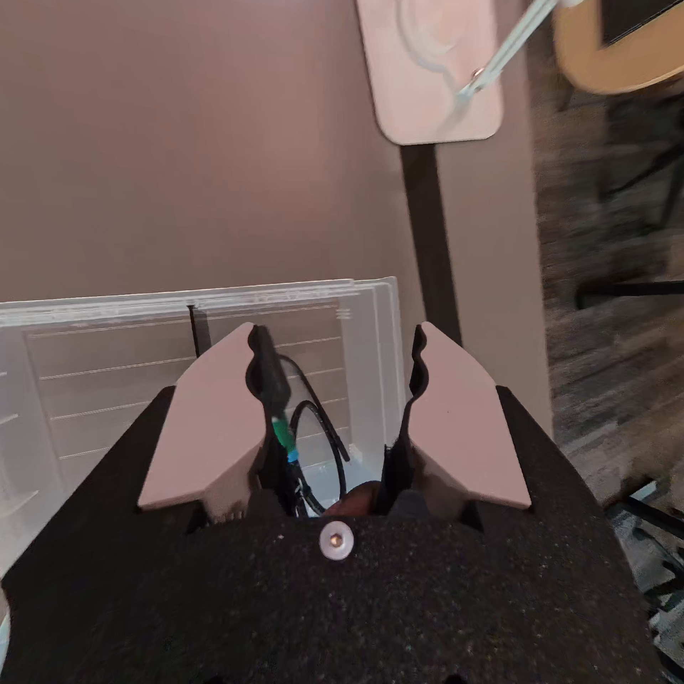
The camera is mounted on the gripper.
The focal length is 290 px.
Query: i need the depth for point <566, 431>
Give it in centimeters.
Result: roughly 152.0 cm
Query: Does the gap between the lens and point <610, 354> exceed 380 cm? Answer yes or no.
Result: no
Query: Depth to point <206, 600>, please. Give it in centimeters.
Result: roughly 4.3 cm
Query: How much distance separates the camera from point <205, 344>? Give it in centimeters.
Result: roughly 26.9 cm
